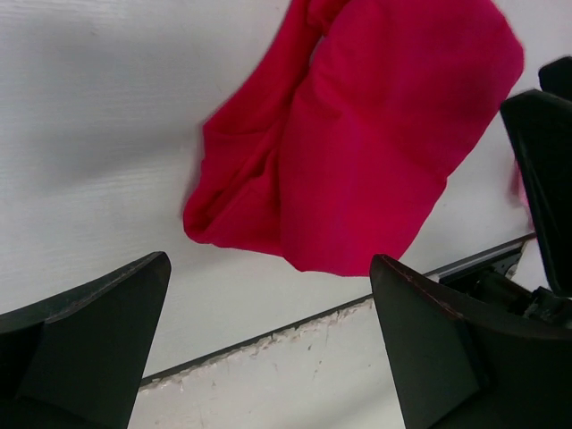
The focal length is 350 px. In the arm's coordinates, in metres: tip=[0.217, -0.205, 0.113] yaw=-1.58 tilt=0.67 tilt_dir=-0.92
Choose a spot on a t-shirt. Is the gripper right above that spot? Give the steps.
T-shirt: at (357, 144)
Going straight down, the gripper lands at: (198, 190)
Offset right in the image ≈ 0.097 m
Offset up in the image ≈ 0.023 m
Image right, in the arm's axes = (cos(yaw), sin(yaw)) = (cos(-1.58), sin(-1.58)) = (-0.009, -1.000)
Image up, in the arm's axes = (-sin(yaw), cos(yaw)) = (1.000, -0.009)
Move = offset right × image right + offset up × image up = 0.097 × (-0.009, -1.000) + 0.023 × (1.000, -0.009) = (0.022, -0.097) m
New position = tip + move = (0.217, -0.205) + (0.022, -0.097) = (0.239, -0.302) m
Length of the move = √(0.022² + (-0.097)²) = 0.099 m
Lined up (within 0.02 m)? 0.099 ≥ 0.02, so no
